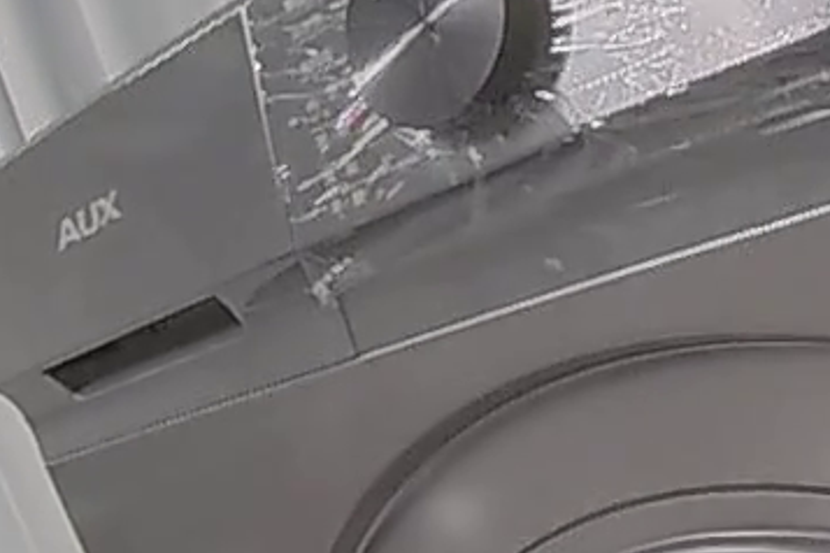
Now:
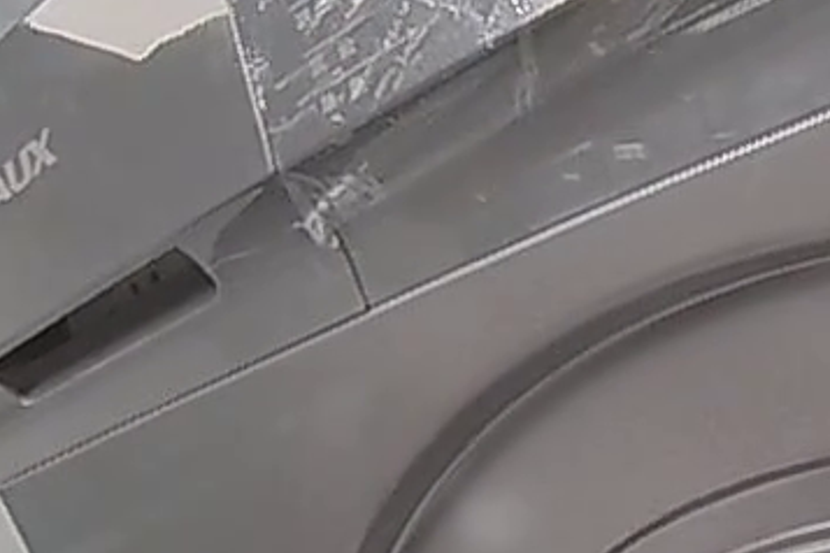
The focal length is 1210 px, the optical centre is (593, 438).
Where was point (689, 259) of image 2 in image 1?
[591, 343]
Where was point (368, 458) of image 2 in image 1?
[352, 466]
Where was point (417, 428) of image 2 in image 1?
[390, 447]
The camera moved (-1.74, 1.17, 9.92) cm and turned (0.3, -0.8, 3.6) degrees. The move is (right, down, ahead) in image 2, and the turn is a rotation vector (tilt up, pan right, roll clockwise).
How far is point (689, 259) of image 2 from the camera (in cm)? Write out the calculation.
In image 1: (591, 343)
Lens distortion: small
Corrected for the turn = (591, 343) rotated by (-0.3, 0.8, -3.6) degrees = (602, 349)
Disparity in y = 349 − 259 = 90 px
Pixels from centre = 349 − 438 = -89 px
Depth = (focal length × move down − pixels from centre × move ahead) ÷ disparity = (1210 × 1.17 − (-89) × 9.92) ÷ 90 = (1415.7 − (-882.88)) ÷ 90 = 2298.58 ÷ 90 = 25.5 cm
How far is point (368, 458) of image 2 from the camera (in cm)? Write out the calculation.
In image 1: (352, 466)
Lens distortion: small
Corrected for the turn = (352, 466) rotated by (-0.3, 0.8, -3.6) degrees = (372, 487)
Disparity in y = 487 − 458 = 29 px
Pixels from centre = 487 − 438 = 49 px
Depth = (focal length × move down − pixels from centre × move ahead) ÷ disparity = (1210 × 1.17 − 49 × 9.92) ÷ 29 = (1415.7 − 486.08) ÷ 29 = 929.62 ÷ 29 = 32.1 cm
